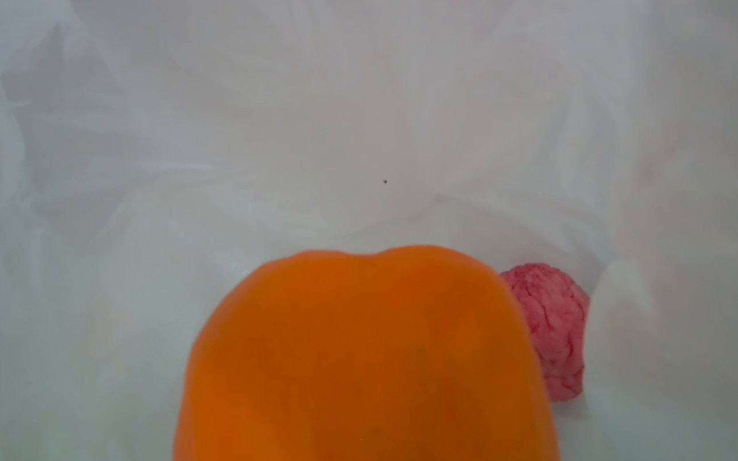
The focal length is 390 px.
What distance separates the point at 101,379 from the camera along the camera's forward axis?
0.814ft

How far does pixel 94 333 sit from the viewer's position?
272 millimetres

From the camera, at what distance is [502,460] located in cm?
5.8

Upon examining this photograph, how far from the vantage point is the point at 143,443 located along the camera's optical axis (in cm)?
22.1

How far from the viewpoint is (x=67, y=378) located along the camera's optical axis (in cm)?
25.0

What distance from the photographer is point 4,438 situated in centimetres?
22.5

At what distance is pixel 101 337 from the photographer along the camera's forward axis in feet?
0.884

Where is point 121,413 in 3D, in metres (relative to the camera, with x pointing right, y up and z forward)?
(-0.148, -0.102, 0.233)

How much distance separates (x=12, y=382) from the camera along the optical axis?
0.249m

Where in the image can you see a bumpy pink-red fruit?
(549, 332)
